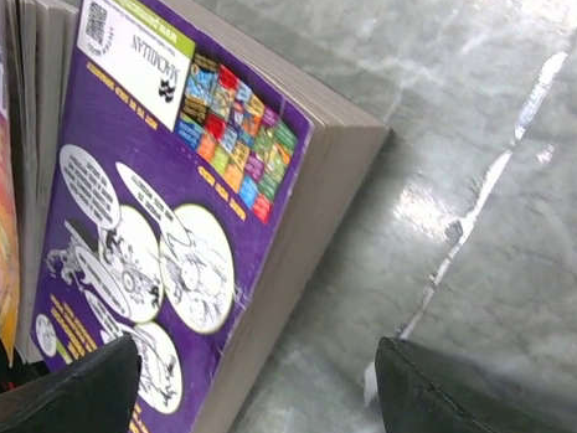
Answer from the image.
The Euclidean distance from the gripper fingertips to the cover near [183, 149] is 6.7 cm.
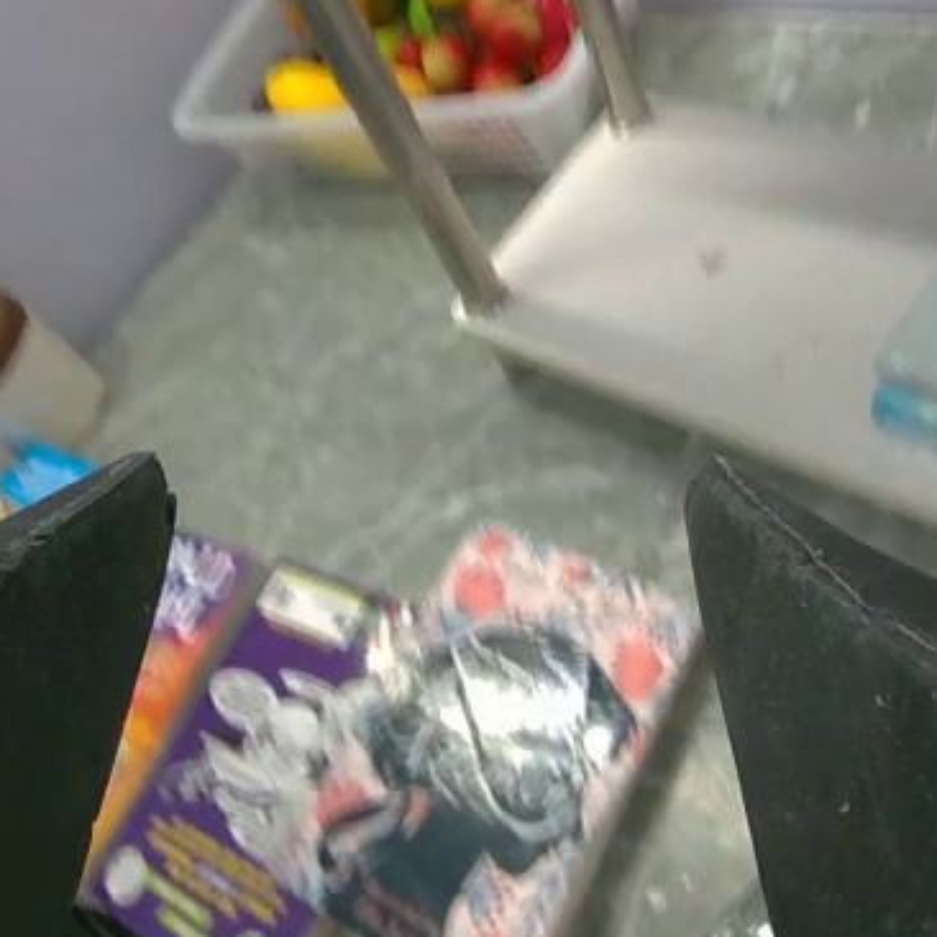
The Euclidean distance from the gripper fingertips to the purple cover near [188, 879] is 43.9 cm.
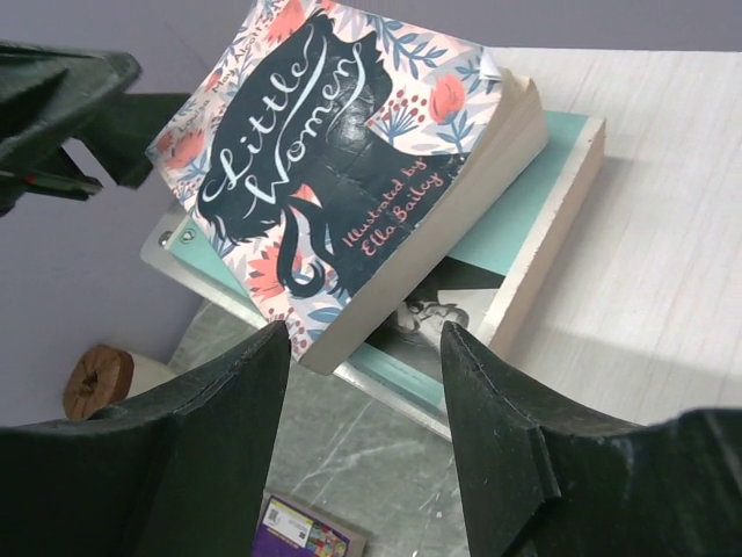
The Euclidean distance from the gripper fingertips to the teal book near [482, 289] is 4.8 cm.
